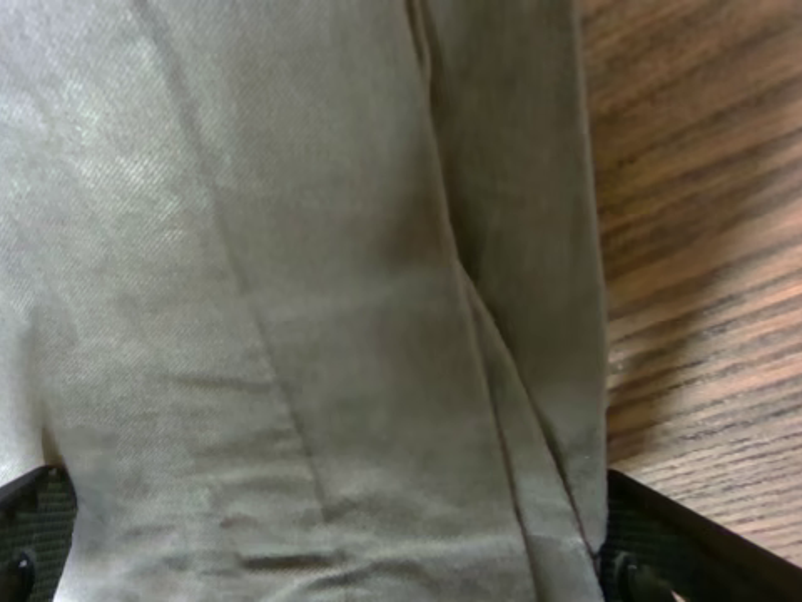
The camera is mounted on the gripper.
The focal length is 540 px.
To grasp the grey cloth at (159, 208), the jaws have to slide left.
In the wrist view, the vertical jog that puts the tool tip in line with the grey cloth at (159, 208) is 2 in up.
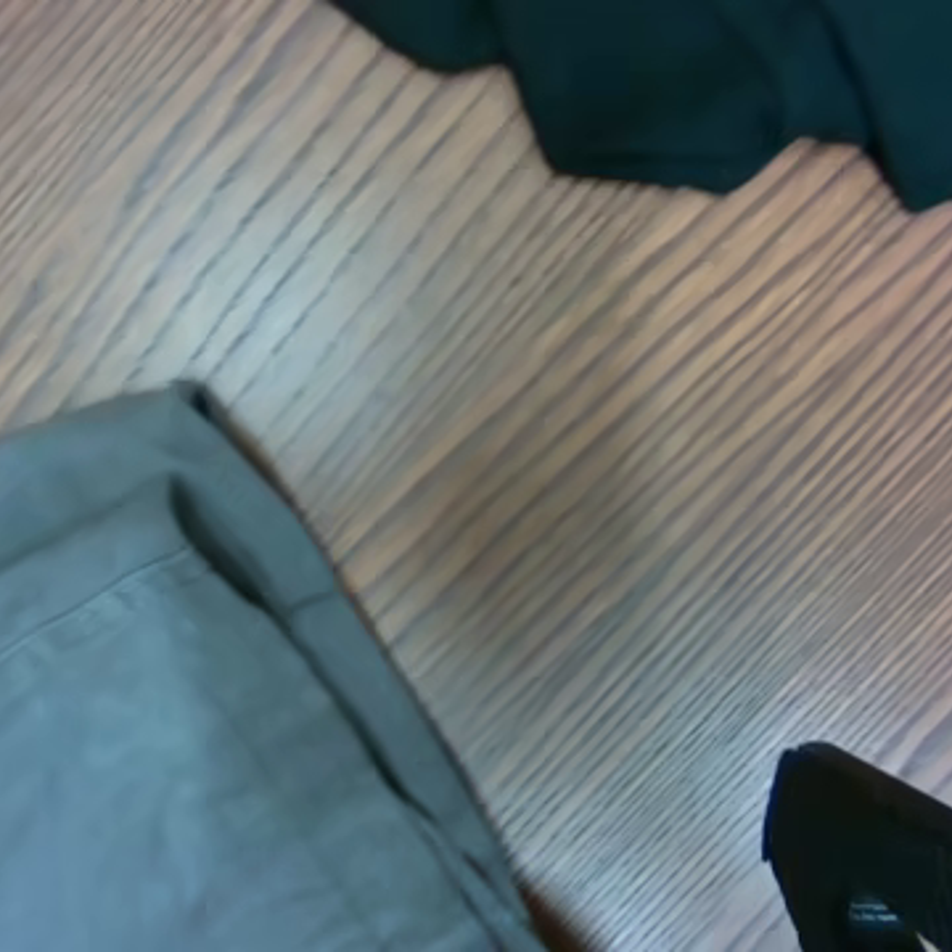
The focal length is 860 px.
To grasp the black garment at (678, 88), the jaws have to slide right.
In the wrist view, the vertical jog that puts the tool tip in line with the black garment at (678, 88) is 3 in up.
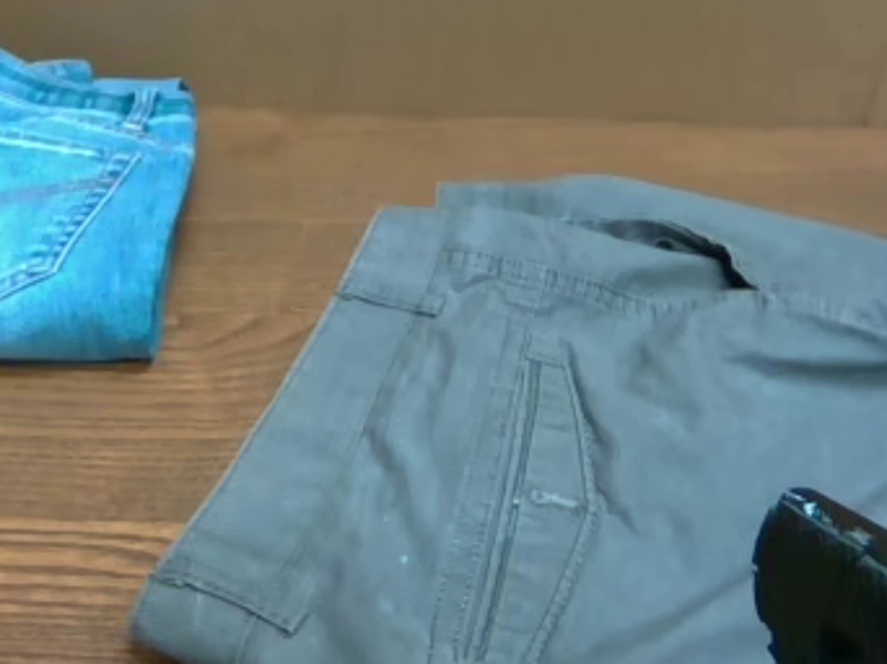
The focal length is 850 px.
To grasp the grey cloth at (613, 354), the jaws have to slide right.
